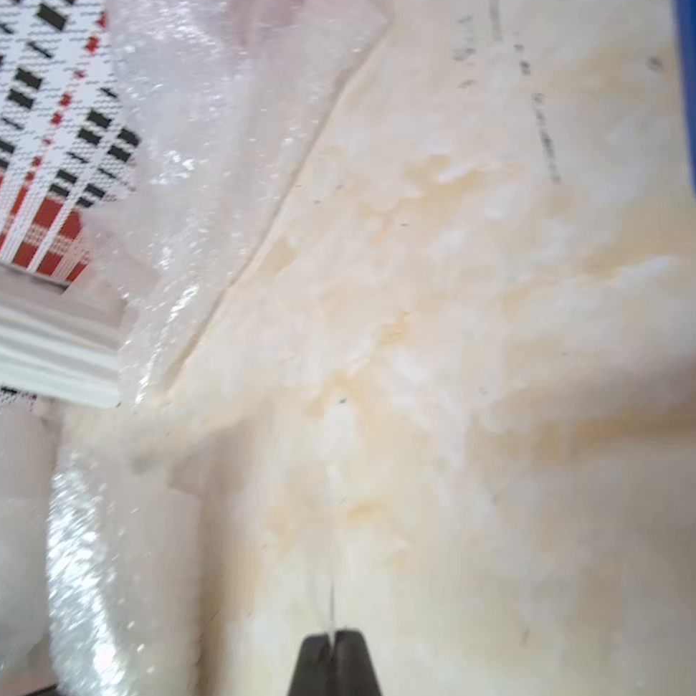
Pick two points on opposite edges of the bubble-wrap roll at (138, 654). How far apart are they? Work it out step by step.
Actual size ≈ 6.7 cm
Edge pixels: (50, 644), (197, 661)
Size in the image = √((197 − 50)² + (661 − 644)²) = 148 px
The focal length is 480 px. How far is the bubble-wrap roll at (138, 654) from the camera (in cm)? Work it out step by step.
Distance = focal length × actual size ÷ size in the image = 480 × 6.7 ÷ 148 = 21.7 cm
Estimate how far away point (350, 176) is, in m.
0.271
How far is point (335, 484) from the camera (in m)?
0.222
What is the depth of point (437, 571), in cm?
17.4
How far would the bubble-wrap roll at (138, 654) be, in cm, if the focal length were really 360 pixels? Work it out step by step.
Distance = focal length × actual size ÷ size in the image = 360 × 6.7 ÷ 148 = 16.3 cm
